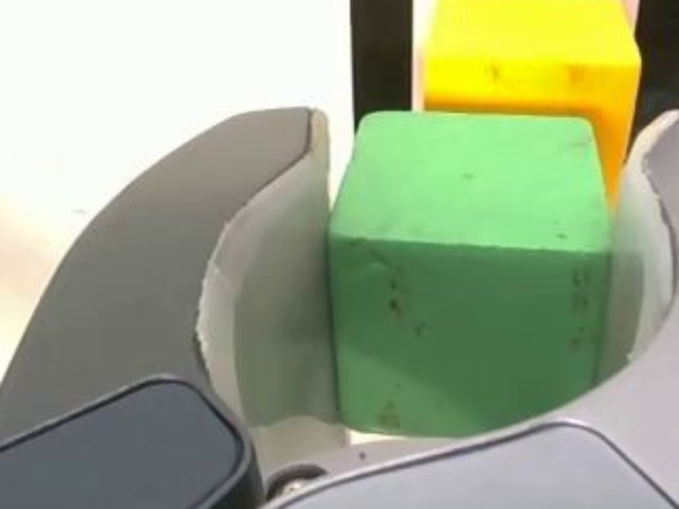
Depth-wise, which is further back, the spot at column 340, row 11 or the yellow cube at column 531, row 63? -> the spot at column 340, row 11
does the spot at column 359, row 3 sit further than 50 cm away from the lens
Return a boolean. -> false
Camera-to-spot at column 118, row 59 range? -> 25.5 cm
Which is closest to the camera between the spot at column 158, row 405 and the spot at column 499, row 53? -> the spot at column 158, row 405
So how far is the spot at column 499, row 53 from the yellow cube at column 531, row 63? -> 0.6 cm
Estimate the real-world distance between the spot at column 340, row 11 and the spot at column 51, row 1. -> 9.1 cm
Given the spot at column 51, row 1 and the spot at column 493, row 70, return the one closer to the camera. -> the spot at column 493, row 70
